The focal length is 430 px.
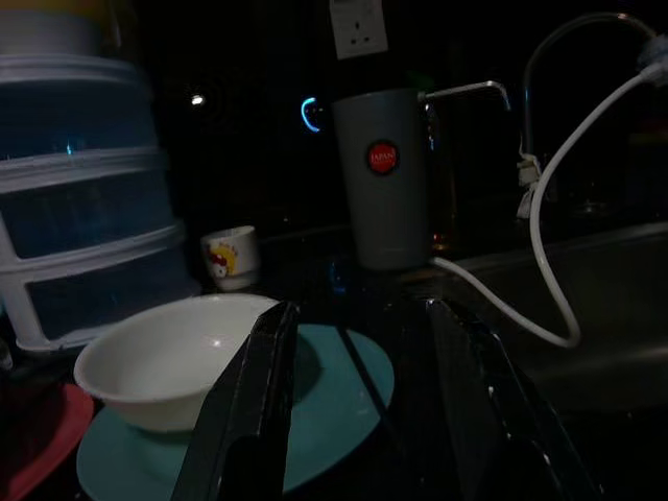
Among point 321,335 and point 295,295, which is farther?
point 295,295

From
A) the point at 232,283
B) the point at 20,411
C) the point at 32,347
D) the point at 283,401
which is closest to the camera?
the point at 283,401

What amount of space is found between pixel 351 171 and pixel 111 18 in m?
0.362

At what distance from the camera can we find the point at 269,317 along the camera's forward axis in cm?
9.6

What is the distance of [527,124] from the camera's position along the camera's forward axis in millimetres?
658

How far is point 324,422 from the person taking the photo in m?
0.275

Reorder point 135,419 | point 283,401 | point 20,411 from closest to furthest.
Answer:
point 283,401, point 135,419, point 20,411

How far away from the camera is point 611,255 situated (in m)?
0.649

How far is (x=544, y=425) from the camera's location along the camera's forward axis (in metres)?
0.067

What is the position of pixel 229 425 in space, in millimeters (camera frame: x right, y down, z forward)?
(-17, 28, 67)

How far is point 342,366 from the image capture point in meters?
0.333

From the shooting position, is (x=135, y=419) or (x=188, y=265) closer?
(x=135, y=419)

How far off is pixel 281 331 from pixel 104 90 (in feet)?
1.829

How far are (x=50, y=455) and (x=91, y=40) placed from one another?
1.515 feet

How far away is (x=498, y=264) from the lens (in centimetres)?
64.2

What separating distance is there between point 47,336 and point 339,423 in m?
0.414

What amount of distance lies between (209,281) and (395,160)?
13.69 inches

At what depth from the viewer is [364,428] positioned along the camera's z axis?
253mm

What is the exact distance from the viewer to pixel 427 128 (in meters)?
0.601

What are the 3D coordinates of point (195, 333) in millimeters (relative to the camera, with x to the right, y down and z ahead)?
(-128, 75, 379)

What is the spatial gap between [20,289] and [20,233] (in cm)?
6.4

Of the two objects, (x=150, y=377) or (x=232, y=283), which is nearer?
(x=150, y=377)

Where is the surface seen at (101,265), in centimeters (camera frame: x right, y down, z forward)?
(-27.4, 1.8, 48.7)
